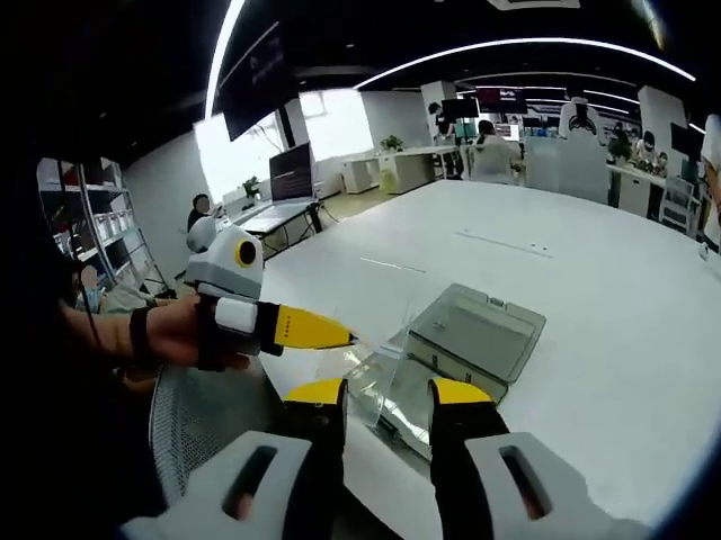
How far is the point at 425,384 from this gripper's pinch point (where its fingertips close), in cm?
18.6

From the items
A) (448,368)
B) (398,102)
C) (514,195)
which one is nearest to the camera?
(448,368)

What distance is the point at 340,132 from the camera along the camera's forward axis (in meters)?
4.373

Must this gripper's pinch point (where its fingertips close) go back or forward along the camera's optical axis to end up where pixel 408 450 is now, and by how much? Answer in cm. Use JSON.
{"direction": "forward", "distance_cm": 8.3}

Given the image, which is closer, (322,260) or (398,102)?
(322,260)

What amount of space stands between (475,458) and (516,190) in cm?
114.7

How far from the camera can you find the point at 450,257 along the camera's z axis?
54.3 cm

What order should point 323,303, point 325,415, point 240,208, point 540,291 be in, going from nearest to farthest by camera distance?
point 325,415 < point 540,291 < point 323,303 < point 240,208

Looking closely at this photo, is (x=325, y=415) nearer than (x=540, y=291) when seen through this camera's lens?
Yes

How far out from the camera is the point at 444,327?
32.3 centimetres

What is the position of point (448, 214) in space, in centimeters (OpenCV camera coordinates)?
(24.0, -20.8, 78.6)

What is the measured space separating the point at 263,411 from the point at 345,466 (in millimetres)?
149

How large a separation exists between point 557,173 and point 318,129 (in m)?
4.604

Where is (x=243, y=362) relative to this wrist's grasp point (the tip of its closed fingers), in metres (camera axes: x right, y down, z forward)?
(-0.143, 0.031, 0.063)

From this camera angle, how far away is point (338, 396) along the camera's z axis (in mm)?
85

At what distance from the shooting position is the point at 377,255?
2.024 feet

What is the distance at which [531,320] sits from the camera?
10.94 inches

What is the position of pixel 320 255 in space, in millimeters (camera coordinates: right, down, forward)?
(-180, -55, 702)

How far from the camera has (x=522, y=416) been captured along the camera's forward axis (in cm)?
20.5

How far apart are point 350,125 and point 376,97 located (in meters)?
1.058

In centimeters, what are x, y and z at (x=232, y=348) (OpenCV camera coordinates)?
(-12.2, 6.2, 16.2)

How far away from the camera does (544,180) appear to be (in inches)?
35.34

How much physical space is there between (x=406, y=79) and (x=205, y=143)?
14.812ft

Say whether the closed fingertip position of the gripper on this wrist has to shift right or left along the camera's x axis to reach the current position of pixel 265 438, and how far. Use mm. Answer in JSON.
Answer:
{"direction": "left", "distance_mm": 45}

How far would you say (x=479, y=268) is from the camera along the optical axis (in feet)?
1.565

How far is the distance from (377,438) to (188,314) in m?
0.240
